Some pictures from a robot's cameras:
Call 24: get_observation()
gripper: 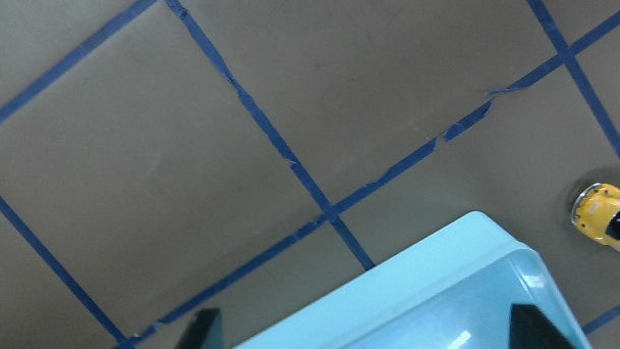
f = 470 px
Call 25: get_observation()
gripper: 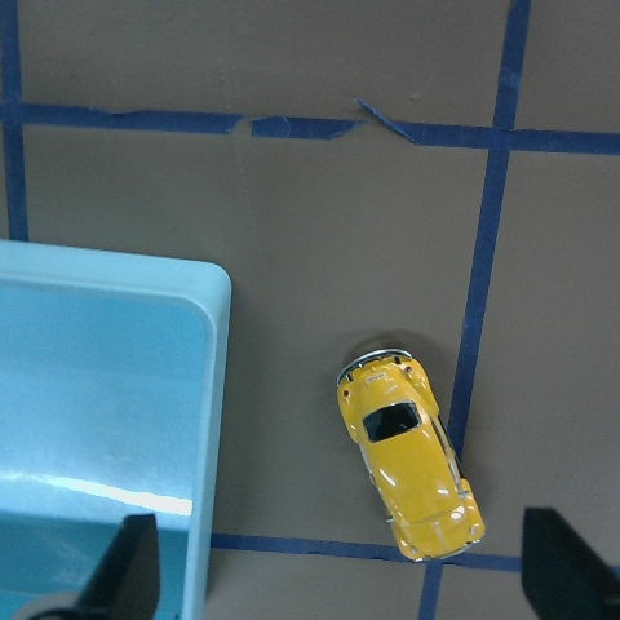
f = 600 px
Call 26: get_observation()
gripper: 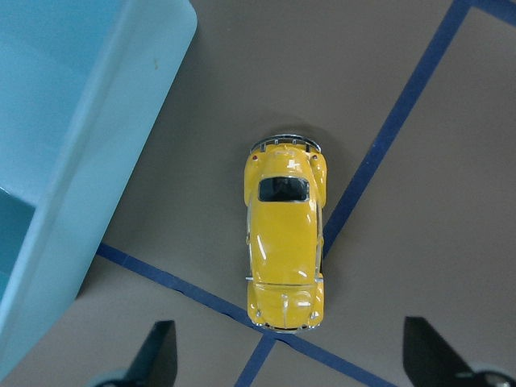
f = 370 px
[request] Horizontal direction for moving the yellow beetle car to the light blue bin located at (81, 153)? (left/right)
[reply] left
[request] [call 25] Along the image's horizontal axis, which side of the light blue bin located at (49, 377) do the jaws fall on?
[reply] right
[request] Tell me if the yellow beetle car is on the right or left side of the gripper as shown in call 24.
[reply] right
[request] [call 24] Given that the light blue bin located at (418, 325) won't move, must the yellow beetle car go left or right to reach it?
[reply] left
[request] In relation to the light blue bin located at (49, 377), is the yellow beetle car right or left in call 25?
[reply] right
